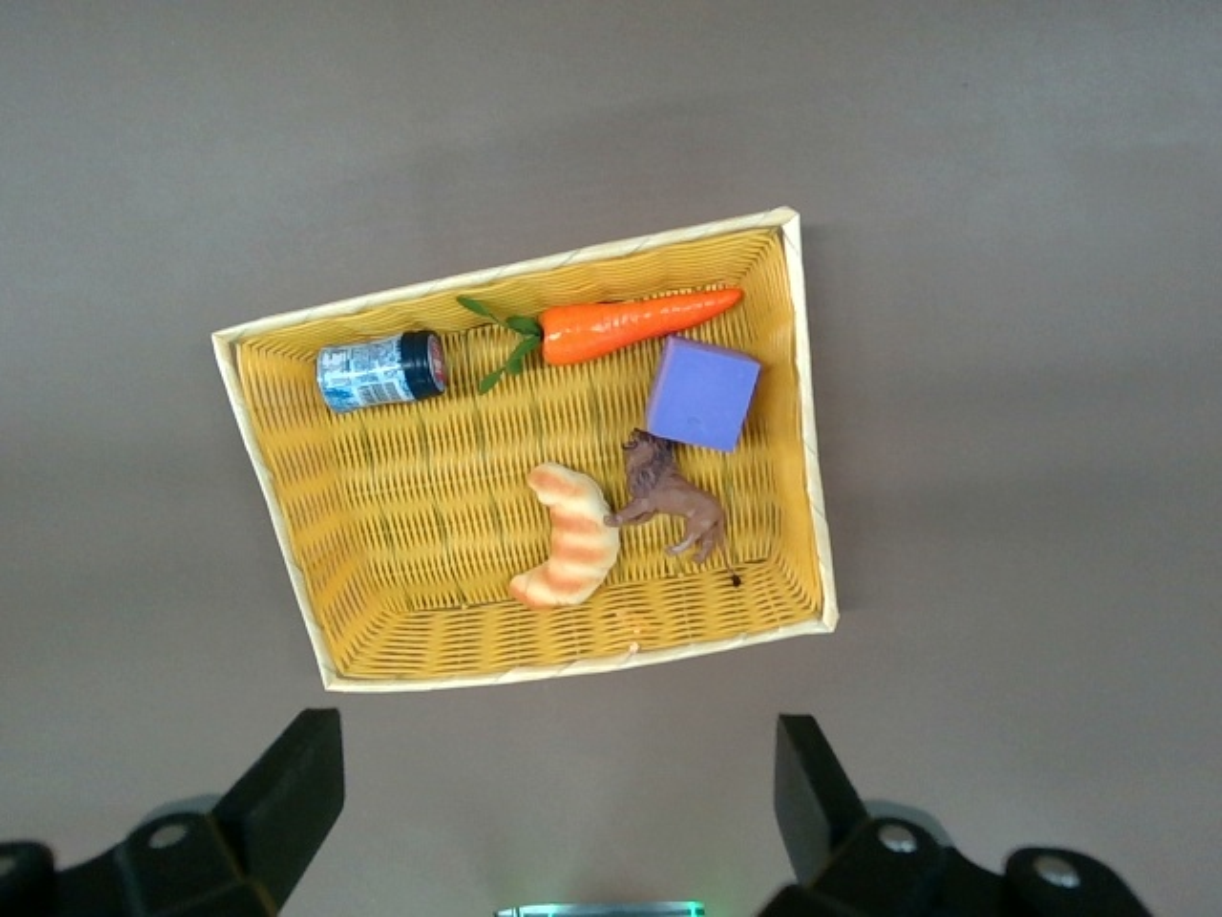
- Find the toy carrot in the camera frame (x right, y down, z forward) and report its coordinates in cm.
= (-2.5, -8.7, 50.3)
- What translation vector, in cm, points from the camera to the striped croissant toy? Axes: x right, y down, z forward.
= (-2.7, 7.6, 54.7)
